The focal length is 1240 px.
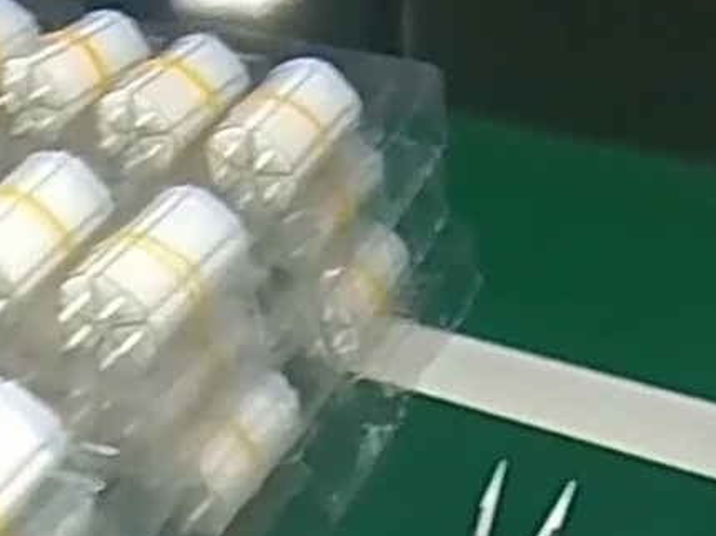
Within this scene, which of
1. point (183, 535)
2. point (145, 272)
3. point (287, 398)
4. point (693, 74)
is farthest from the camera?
point (693, 74)

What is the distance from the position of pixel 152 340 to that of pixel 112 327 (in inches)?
0.57

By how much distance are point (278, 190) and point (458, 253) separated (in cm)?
12.7

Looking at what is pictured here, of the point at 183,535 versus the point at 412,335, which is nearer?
the point at 183,535

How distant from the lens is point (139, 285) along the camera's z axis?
1.204 feet

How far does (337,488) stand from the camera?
17.91 inches

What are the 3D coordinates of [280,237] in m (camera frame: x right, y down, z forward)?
(-0.029, -0.011, 0.463)

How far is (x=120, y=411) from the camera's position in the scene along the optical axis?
1.316 ft

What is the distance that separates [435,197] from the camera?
527 mm

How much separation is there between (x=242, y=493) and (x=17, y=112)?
0.617ft

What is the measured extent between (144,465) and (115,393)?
0.026 metres

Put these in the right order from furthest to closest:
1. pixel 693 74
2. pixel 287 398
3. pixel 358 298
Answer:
1. pixel 693 74
2. pixel 358 298
3. pixel 287 398

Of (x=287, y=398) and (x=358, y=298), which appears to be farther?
(x=358, y=298)

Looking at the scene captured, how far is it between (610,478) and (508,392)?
5.8cm

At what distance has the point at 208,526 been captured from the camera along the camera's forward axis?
418 mm

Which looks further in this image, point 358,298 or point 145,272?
point 358,298

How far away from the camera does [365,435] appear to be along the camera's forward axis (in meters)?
0.479

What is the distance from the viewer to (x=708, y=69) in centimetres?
109.8

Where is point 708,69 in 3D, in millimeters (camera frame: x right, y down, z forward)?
(305, -173, 1098)

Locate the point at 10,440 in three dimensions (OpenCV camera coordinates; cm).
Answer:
(-9.2, 4.6, 32.4)

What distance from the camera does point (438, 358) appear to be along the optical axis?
1.699 feet

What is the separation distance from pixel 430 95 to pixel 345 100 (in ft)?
0.145

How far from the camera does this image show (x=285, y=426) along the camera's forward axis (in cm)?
44.7
